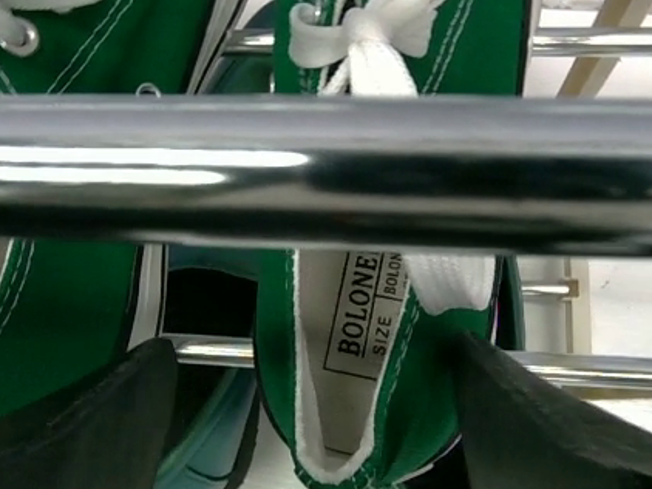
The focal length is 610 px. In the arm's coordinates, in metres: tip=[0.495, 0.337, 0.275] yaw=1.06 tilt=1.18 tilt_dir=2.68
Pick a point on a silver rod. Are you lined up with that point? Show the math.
Silver rod: pixel (331, 181)
Going straight down, the gripper lands at: (312, 348)
Offset right in the image ≈ 0.013 m
Offset up in the image ≈ 0.007 m
Image right, in the arm's axes = (cos(yaw), sin(yaw)) = (cos(1.06), sin(1.06)) = (0.489, 0.872)
Image up, in the arm's axes = (-sin(yaw), cos(yaw)) = (-0.872, 0.489)
Move = offset right * image right + offset up * image up = 0.013 * (0.489, 0.872) + 0.007 * (-0.872, 0.489) = (0.000, 0.015) m
New position = tip + move = (0.495, 0.337) + (0.000, 0.015) = (0.495, 0.352) m
Length of the move = sqrt(0.000^2 + 0.015^2) = 0.015 m
Lined up (within 0.02 m)? 0.015 < 0.02, so yes
